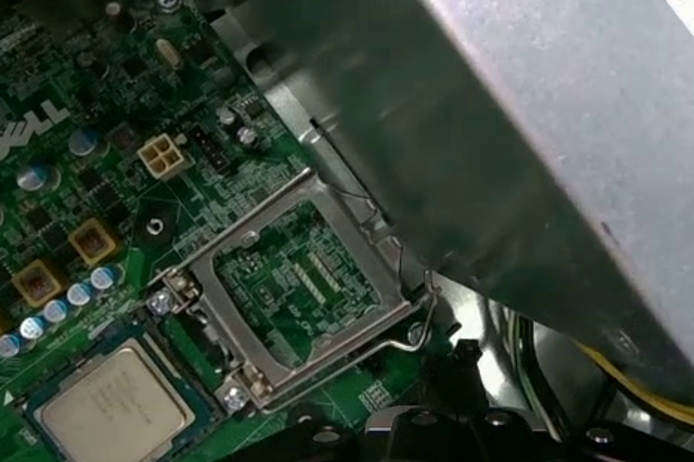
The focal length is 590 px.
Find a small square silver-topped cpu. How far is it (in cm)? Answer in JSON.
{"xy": [115, 416], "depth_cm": 16.4}
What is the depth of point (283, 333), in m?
0.180
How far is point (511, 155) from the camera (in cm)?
5.7
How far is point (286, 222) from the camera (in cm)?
18.4
